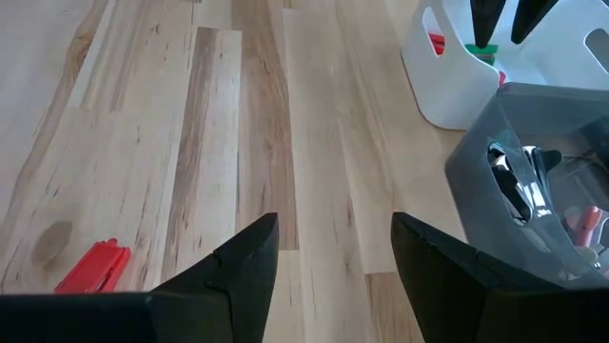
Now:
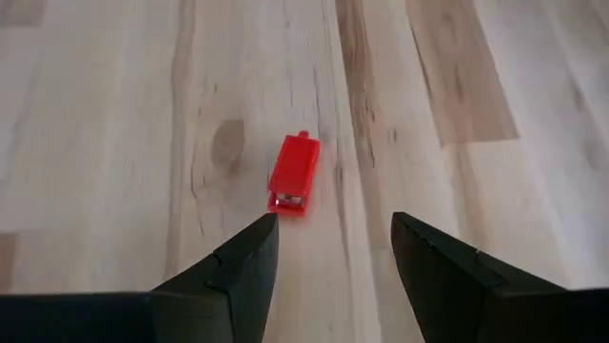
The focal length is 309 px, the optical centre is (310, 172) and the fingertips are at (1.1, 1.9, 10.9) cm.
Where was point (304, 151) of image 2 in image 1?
[105, 257]
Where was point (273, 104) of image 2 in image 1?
[104, 210]
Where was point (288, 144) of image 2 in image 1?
[94, 249]
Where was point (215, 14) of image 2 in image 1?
[77, 126]
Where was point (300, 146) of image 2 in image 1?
[104, 251]
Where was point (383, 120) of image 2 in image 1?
[193, 229]
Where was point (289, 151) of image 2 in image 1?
[91, 258]
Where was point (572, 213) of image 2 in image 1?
[324, 310]
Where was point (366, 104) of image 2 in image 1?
[183, 215]
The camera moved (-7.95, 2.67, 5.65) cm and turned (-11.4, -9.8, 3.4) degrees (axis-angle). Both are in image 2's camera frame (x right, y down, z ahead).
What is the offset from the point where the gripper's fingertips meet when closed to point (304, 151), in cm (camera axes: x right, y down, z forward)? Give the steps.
In image 1: (105, 257)
Lens distortion: small
Without the rotation = (105, 257) rotated by (11.4, 9.8, -3.4) degrees = (182, 198)
Disparity in x = 182 − 304 = -122 px
Pixels from centre = 182 − 310 = -128 px
Depth = (focal length × move right − pixels from centre × move ahead) ÷ disparity = (309 × (-7.95) − (-128) × 5.65) ÷ (-122) = (-2456.55 − (-723.2)) ÷ (-122) = -1733.35 ÷ (-122) = 14.2 cm
Right of the camera = (x − centre x) × depth ÷ focal length = (304 − 310) × 14.2 ÷ 309 = -0.3 cm
Down from the camera = (y − centre y) × depth ÷ focal length = (151 − 172) × 14.2 ÷ 309 = -1.0 cm
From the fingertips = (right, down, depth) − fingertips = (-0.3, -1.0, 14.2) − (1.1, 1.9, 10.9) = (-1.4, -2.9, 3.3) cm
Between the fingers? no
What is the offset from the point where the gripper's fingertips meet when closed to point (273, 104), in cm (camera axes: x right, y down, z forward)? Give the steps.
In image 1: (104, 210)
Lens distortion: small
Without the rotation = (104, 210) rotated by (11.4, 9.8, -3.4) degrees = (175, 157)
Disparity in x = 175 − 273 = -98 px
Pixels from centre = 175 − 310 = -135 px
Depth = (focal length × move right − pixels from centre × move ahead) ÷ disparity = (309 × (-7.95) − (-135) × 5.65) ÷ (-98) = (-2456.55 − (-762.75)) ÷ (-98) = -1693.8 ÷ (-98) = 17.3 cm
Right of the camera = (x − centre x) × depth ÷ focal length = (273 − 310) × 17.3 ÷ 309 = -2.1 cm
Down from the camera = (y − centre y) × depth ÷ focal length = (104 − 172) × 17.3 ÷ 309 = -3.8 cm
From the fingertips = (right, down, depth) − fingertips = (-2.1, -3.8, 17.3) − (1.1, 1.9, 10.9) = (-3.2, -5.7, 6.4) cm
Between the fingers? no
